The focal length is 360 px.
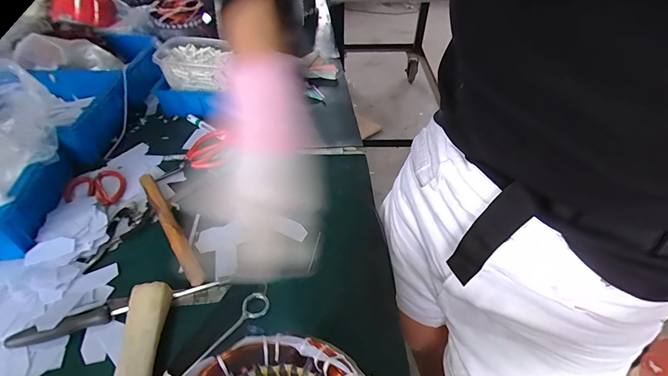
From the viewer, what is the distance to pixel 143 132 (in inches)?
27.27

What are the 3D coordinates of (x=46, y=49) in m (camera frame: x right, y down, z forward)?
(-0.495, -0.238, 0.627)

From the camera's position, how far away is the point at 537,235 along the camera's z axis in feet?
0.97

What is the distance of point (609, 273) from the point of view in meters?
0.29

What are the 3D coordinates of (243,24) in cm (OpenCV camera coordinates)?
(-6.3, -11.4, 25.3)

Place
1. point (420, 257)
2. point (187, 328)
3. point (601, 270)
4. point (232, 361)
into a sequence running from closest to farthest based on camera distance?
point (232, 361) < point (601, 270) < point (187, 328) < point (420, 257)

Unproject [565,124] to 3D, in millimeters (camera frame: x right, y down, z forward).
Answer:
(161, -44, 247)

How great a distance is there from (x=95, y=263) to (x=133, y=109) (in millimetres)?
376

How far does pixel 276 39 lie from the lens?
27.4 cm

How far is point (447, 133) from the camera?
0.39 meters

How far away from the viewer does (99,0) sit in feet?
2.32

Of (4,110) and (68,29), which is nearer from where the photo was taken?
(4,110)

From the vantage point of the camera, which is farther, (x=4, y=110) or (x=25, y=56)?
(x=25, y=56)

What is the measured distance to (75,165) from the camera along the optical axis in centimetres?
56.6

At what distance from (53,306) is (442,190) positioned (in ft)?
1.60

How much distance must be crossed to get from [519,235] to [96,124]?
0.70 meters

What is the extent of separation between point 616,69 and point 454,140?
0.17 metres

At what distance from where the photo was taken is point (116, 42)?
2.420 ft

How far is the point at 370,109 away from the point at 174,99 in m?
1.50

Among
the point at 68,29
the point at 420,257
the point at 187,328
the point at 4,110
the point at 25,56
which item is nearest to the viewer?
the point at 187,328

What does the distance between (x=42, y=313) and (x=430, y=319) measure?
20.73 inches

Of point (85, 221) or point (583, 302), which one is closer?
point (583, 302)

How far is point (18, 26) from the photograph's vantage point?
0.68 meters
